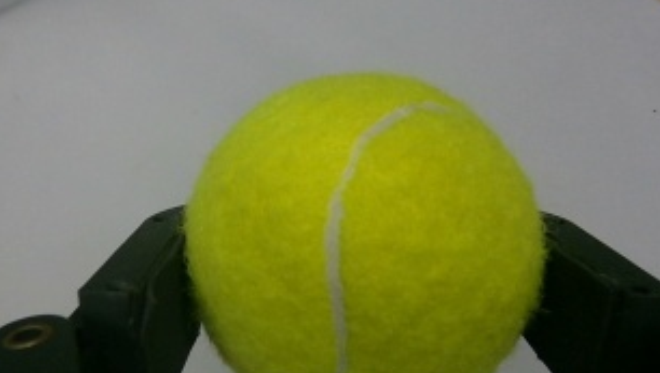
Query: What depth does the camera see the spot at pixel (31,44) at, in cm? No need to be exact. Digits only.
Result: 25
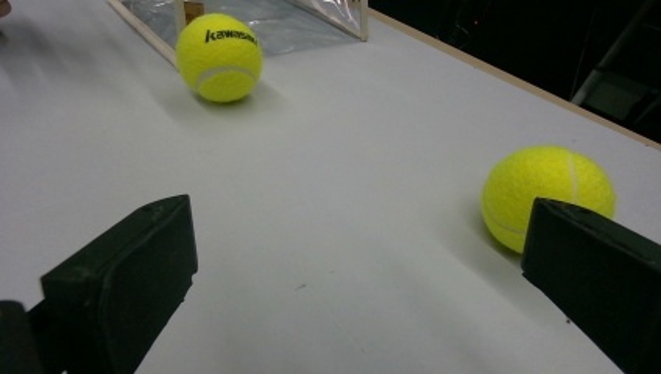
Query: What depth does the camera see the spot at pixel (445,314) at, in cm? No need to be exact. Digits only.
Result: 18
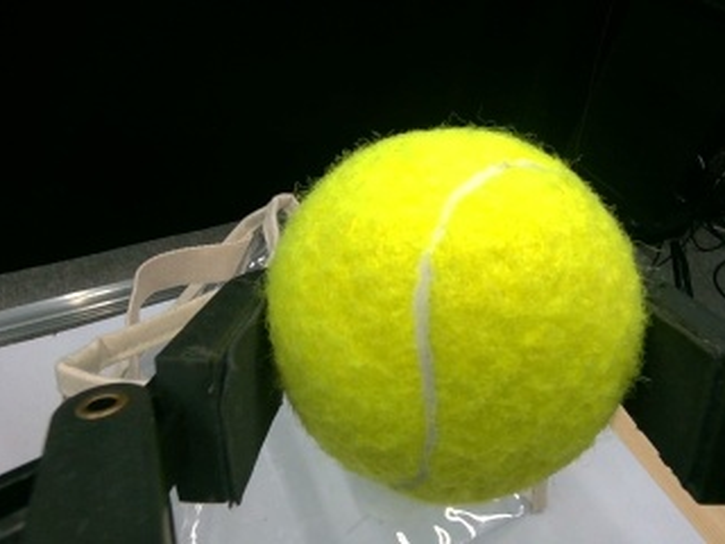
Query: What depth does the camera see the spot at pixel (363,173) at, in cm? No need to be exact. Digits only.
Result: 7
